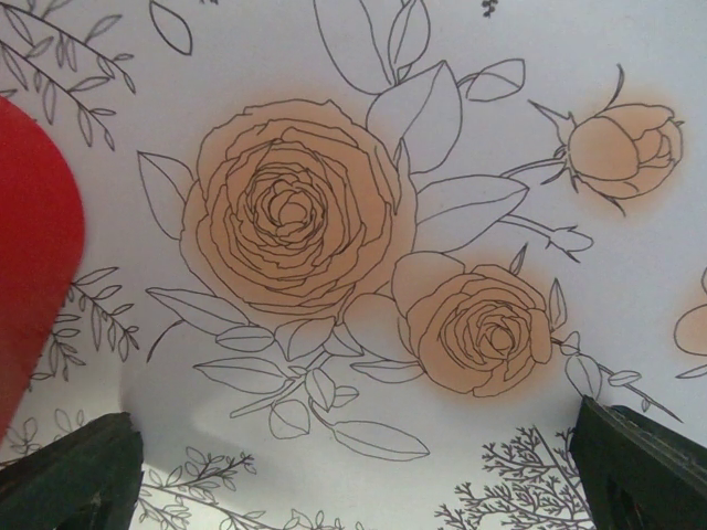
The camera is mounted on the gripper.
**Question:** The surface at 176,124 is how far from the camera (centimeters)?
**Answer:** 8.0 centimetres

**Question:** What depth does the camera see the surface at 582,340 at (centimeters)?
**Answer:** 8.9 centimetres

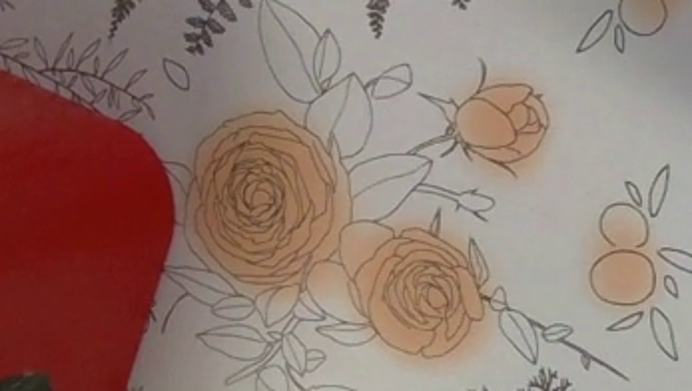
**Question:** The surface at 146,114 is how far from the camera (centimeters)?
**Answer:** 20.7 centimetres

**Question:** What depth does the camera see the surface at 130,310 at (centimeters)?
**Answer:** 20.4 centimetres

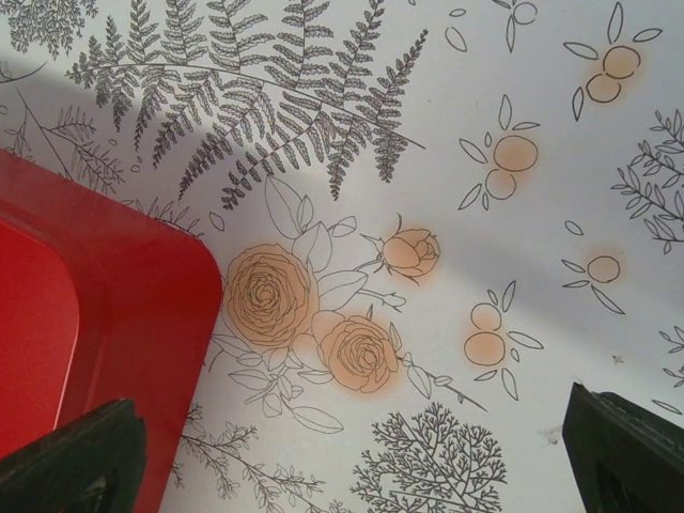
**Question:** The surface at 409,200 is how far from the camera (centimeters)?
**Answer:** 15.2 centimetres

**Question:** What depth does the camera see the surface at 547,165 at (centimeters)?
**Answer:** 13.6 centimetres

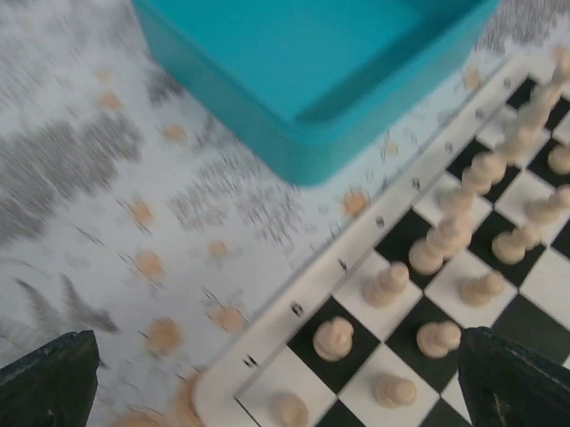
**Question:** The surface at 186,49 is how far from the camera (centimeters)?
**Answer:** 23.0 centimetres

**Question:** What depth does the camera see the surface at 278,89 at (centimeters)?
**Answer:** 27.8 centimetres

